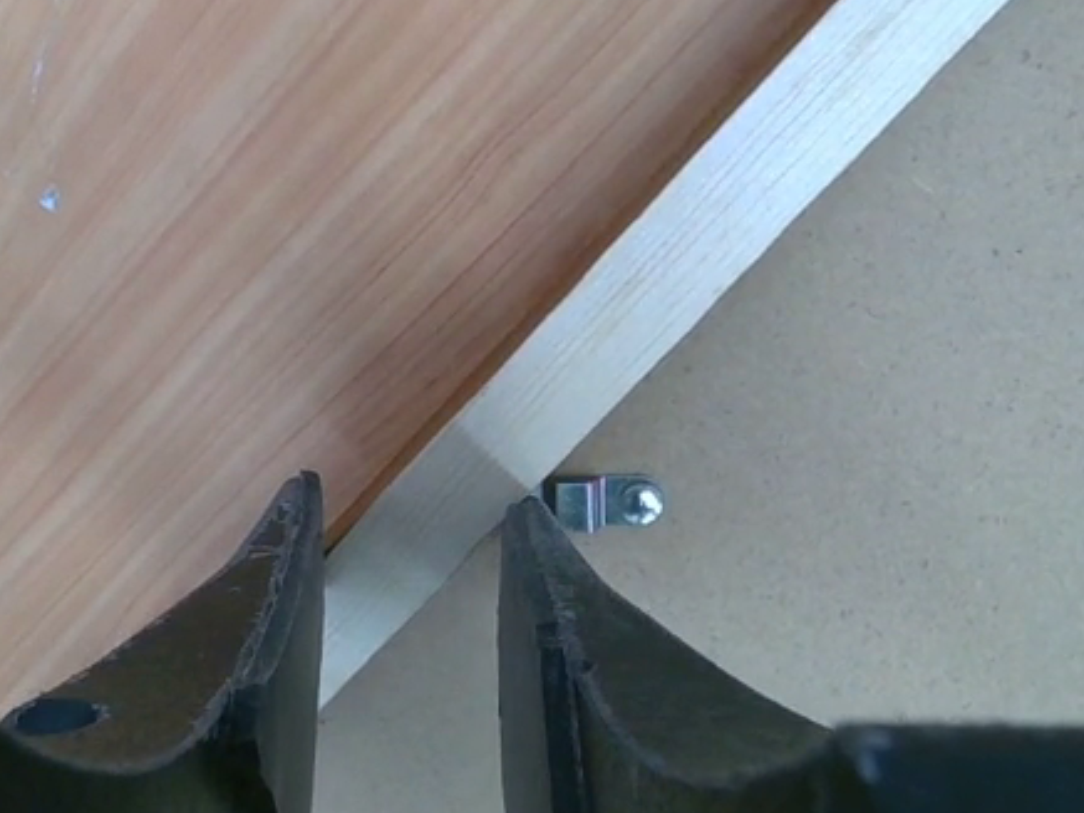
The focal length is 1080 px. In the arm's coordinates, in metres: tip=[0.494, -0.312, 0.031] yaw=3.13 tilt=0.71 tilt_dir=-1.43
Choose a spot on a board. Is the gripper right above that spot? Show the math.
Board: at (3, 152)
Going straight down, the gripper lands at: (418, 512)
Gap right in the picture: about -0.065 m
Gap up in the picture: about 0.048 m
Picture right, in the arm's axes = (cos(yaw), sin(yaw)) = (cos(3.13), sin(3.13)) = (-1.000, 0.012)
Picture up, in the arm's axes = (-sin(yaw), cos(yaw)) = (-0.012, -1.000)
Move = gap right * picture right + gap up * picture up = -0.065 * (-1.000, 0.012) + 0.048 * (-0.012, -1.000) = (0.064, -0.049) m
Target = tip + move = (0.494, -0.312) + (0.064, -0.049) = (0.558, -0.361) m
Distance to move = sqrt(0.064^2 + (-0.049)^2) = 0.081 m
Lined up (within 0.02 m)? 0.081 >= 0.02, so no
